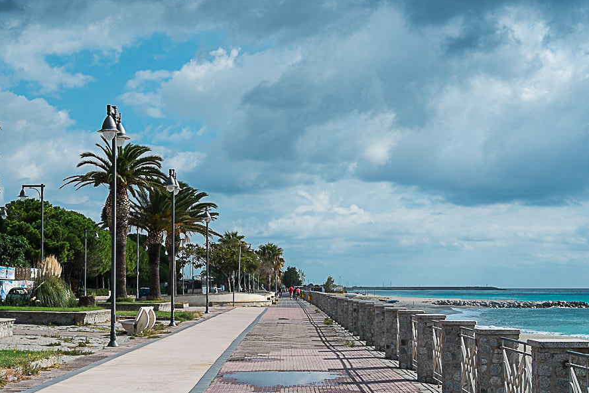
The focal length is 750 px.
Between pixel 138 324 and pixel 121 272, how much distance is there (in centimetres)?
3641

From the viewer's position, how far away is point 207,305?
4211 centimetres

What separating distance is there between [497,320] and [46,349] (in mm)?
52190

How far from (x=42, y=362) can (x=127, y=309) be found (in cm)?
2432

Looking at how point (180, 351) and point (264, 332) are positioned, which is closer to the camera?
point (180, 351)

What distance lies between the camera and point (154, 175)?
149ft

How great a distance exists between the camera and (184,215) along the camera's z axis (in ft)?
169

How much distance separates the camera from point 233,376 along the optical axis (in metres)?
14.4

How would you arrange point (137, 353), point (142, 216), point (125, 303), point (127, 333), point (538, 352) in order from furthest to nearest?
1. point (142, 216)
2. point (125, 303)
3. point (127, 333)
4. point (137, 353)
5. point (538, 352)

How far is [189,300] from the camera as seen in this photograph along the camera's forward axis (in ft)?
206

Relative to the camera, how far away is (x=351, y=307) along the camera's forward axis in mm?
27828

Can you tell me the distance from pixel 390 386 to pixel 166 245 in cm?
6540

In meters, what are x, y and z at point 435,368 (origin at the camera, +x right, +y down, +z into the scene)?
(2.56, 3.12, 13.40)

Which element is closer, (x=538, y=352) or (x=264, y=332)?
(x=538, y=352)

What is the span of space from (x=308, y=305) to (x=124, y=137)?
47003 mm

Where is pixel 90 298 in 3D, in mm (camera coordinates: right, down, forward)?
(-10700, 5359, 39227)

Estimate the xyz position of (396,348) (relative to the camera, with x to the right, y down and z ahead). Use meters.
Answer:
(2.44, 3.64, 17.76)

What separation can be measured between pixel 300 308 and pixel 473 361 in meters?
48.1

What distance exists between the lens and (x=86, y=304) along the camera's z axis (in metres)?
36.3

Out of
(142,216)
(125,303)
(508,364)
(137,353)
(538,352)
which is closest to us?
(538,352)

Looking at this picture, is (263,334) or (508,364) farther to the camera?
(263,334)

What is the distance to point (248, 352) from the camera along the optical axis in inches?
771

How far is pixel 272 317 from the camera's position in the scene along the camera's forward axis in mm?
41081
